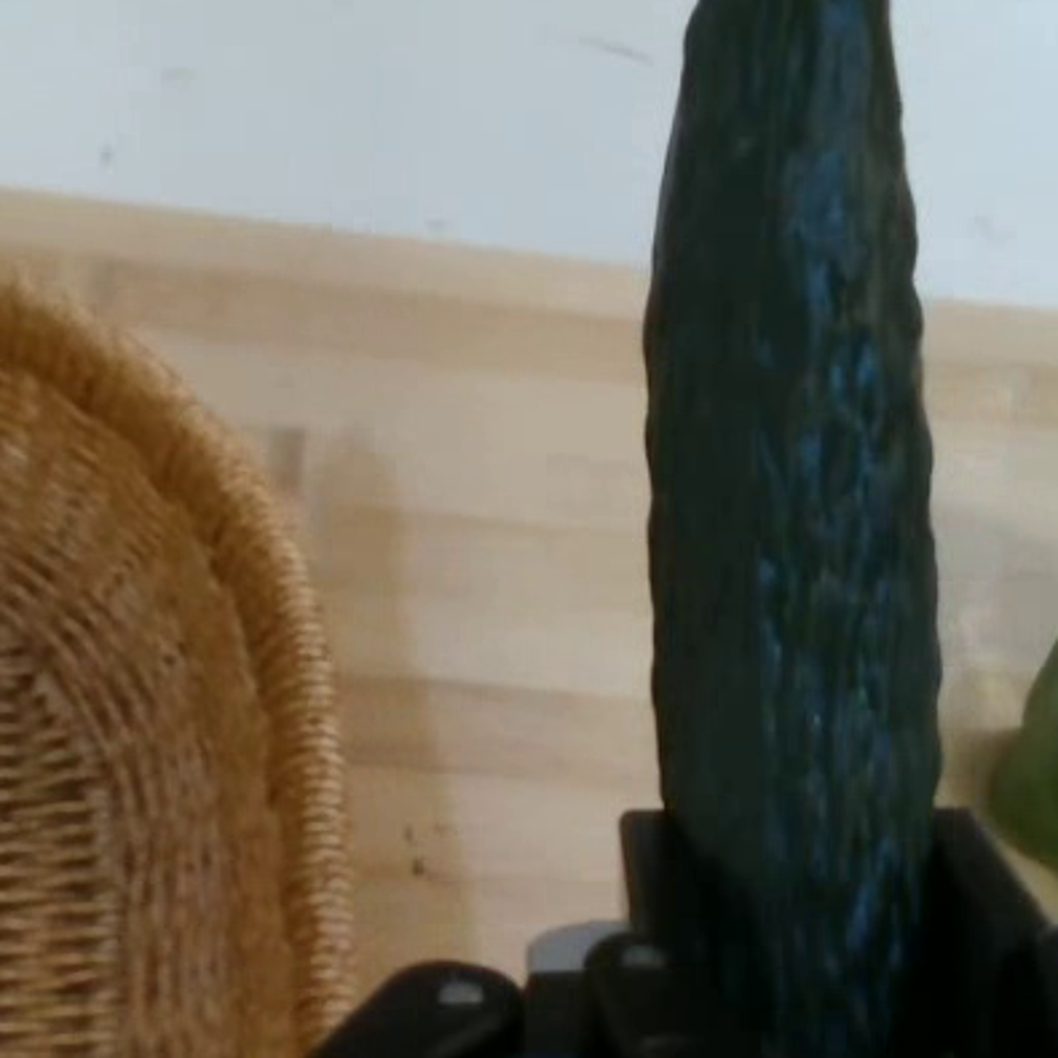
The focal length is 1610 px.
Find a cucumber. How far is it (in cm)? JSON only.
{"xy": [786, 421], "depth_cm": 16.2}
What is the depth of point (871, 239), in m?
0.163
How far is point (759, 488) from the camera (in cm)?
16.3
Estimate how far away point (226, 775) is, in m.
0.339
